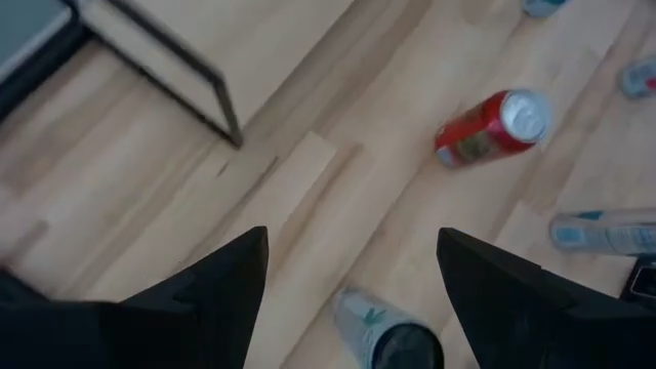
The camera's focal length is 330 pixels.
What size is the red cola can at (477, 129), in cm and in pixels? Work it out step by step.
Actual size ≈ 12.3 cm
Endpoints: (436, 140), (550, 112)
Size in the image = √((550 − 436)² + (140 − 112)²) = 117 px
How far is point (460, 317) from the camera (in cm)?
9.4
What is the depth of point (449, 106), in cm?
43.9
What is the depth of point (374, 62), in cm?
42.6
